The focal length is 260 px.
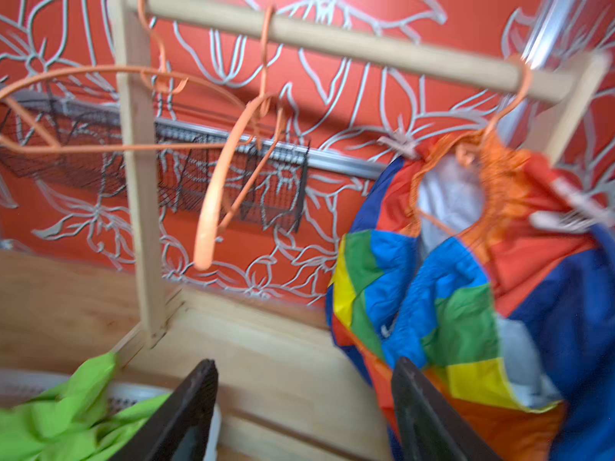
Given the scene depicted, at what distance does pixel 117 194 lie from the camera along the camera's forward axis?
0.668 metres

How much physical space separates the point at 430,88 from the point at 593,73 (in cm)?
30.8

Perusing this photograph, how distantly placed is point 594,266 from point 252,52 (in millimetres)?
577

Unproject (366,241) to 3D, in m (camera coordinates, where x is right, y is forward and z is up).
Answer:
(0.099, 0.441, -0.017)

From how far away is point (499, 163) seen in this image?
271 millimetres

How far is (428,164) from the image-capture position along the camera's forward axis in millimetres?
367

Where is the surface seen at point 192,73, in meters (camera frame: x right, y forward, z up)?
(-0.240, 0.531, 0.306)

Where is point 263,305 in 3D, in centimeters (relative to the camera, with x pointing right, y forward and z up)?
(-12.5, 73.6, -19.7)

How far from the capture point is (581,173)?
1.260 ft

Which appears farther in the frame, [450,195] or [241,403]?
[241,403]

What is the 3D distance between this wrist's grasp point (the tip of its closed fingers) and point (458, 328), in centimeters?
23.6

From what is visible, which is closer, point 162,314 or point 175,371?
point 175,371

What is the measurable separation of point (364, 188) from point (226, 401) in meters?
0.502

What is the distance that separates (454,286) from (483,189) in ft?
0.360

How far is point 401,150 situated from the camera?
413mm

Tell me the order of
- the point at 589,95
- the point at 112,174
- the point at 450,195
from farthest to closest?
the point at 112,174 → the point at 450,195 → the point at 589,95

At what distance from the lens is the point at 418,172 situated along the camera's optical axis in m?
0.372

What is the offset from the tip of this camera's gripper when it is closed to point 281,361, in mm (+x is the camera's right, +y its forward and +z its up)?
(-56, 467, -215)

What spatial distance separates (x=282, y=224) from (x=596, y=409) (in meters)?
0.574

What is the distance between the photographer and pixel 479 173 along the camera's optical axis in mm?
294

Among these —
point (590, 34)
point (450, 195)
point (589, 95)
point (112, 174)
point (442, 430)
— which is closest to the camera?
point (442, 430)

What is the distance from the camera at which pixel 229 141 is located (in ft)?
0.798

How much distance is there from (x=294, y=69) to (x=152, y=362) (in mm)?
617

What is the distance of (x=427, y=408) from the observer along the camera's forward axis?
7.2 centimetres

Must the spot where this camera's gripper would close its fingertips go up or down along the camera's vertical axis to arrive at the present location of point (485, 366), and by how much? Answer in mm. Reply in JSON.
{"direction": "down", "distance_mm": 66}

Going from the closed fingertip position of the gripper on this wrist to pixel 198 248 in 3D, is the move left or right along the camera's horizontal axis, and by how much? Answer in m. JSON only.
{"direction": "left", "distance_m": 0.092}
